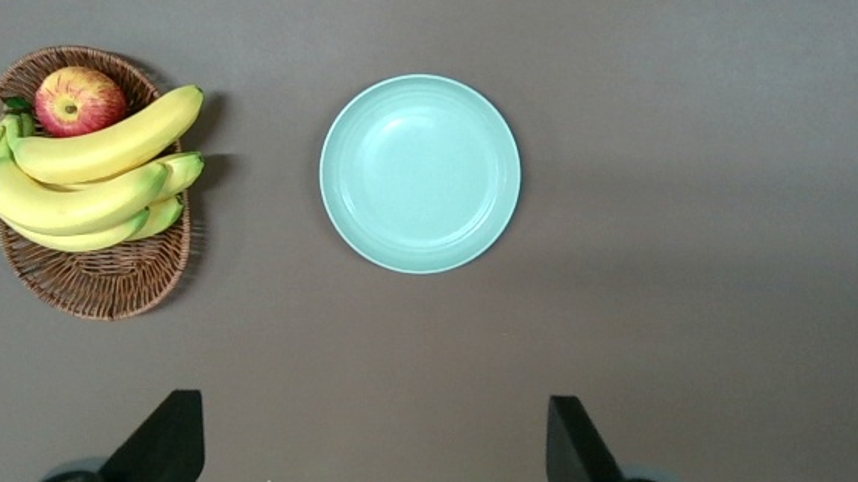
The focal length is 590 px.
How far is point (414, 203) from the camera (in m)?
0.609
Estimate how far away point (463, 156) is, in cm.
59.8
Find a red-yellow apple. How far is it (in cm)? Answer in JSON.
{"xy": [76, 102], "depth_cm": 53.4}
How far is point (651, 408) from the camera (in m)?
0.644
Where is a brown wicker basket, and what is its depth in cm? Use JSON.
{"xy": [109, 284], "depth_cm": 63.1}
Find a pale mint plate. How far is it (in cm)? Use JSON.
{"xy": [419, 161], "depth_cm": 60.2}
